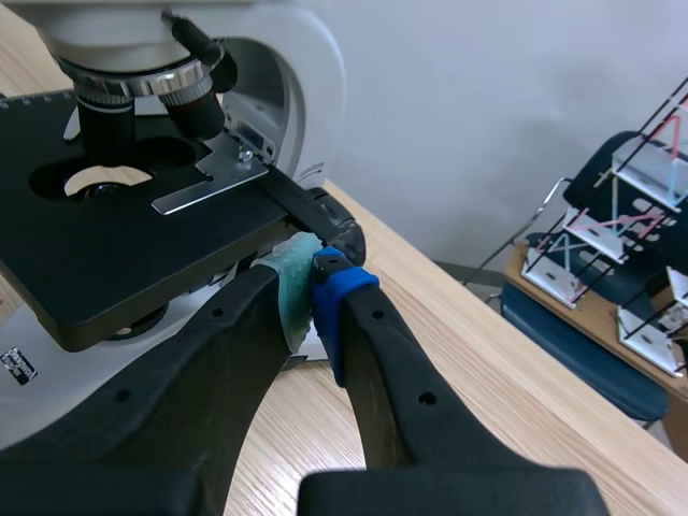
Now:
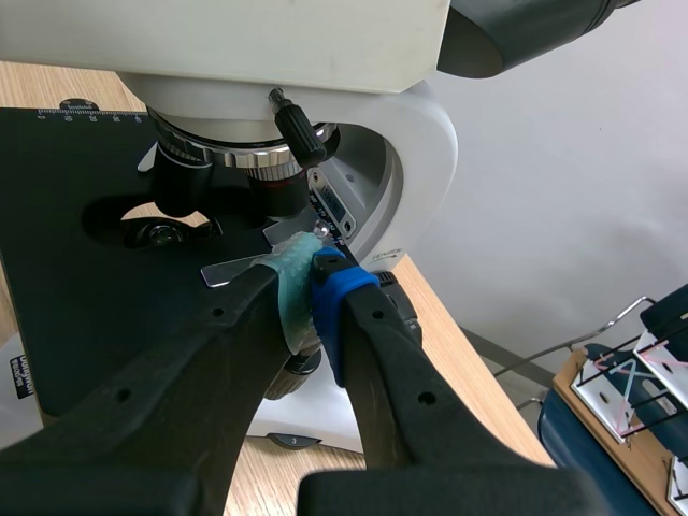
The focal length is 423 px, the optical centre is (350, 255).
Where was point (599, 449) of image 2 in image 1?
[557, 320]
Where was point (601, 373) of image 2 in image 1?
[542, 255]
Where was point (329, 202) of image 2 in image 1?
[248, 136]
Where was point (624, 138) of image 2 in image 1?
[508, 37]
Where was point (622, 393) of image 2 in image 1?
[564, 267]
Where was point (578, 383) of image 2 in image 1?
[526, 269]
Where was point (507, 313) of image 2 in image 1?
[452, 231]
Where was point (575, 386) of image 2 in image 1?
[524, 273]
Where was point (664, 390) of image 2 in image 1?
[597, 253]
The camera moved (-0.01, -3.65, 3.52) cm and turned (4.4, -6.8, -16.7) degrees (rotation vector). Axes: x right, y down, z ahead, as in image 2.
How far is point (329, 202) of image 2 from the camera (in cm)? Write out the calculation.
Match in image 1: (248, 136)
Lens distortion: small
Without the rotation = (248, 136) rotated by (-4.4, 6.8, 16.7) degrees = (333, 155)
Shift in y = 155 − 202 = -47 px
Pixels from centre = 155 − 255 = -100 px
Depth = (focal length × move down − pixels from centre × move ahead) / shift = (423 × (-3.65) − (-100) × 3.52) / (-47) = (-1543.95 − (-352)) / (-47) = -1191.95 / (-47) = 25.4 cm
